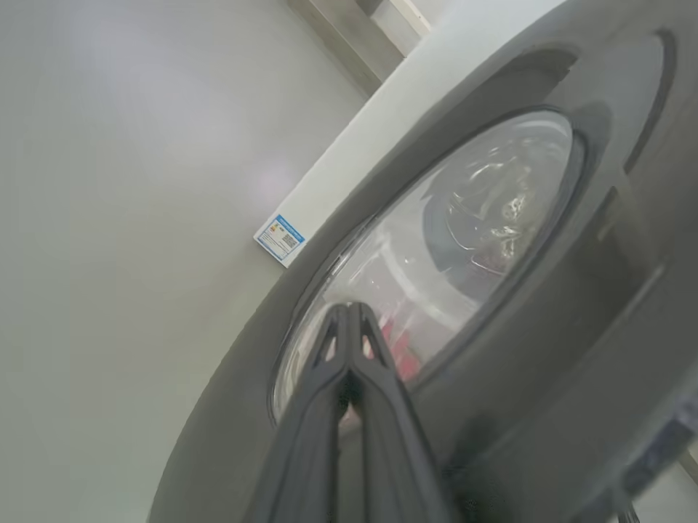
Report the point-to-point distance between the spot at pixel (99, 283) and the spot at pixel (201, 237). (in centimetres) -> 21.1 centimeters.
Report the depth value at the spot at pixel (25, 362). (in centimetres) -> 49.8 centimeters.
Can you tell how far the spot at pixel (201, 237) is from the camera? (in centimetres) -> 76.0 centimeters.
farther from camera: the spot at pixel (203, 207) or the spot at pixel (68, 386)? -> The spot at pixel (203, 207).
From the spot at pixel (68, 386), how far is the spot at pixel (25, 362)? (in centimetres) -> 6.8 centimeters.
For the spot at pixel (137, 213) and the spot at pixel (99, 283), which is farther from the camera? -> The spot at pixel (137, 213).
